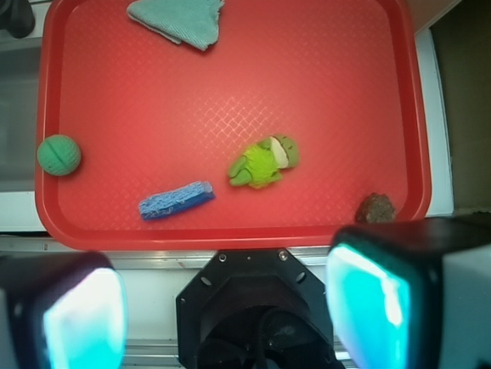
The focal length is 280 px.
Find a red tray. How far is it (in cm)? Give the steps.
Location: (226, 63)
Endpoints: (38, 112), (422, 105)
Size in pixels = √((422 - 38)² + (112 - 105)²) = 384 px
Real size ≈ 42.2 cm
Distance from the camera = focal length · real size / size in pixels = 280 · 42.2 / 384 = 30.8 cm
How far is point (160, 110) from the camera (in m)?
0.310
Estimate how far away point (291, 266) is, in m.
0.283
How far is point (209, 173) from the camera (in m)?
0.304
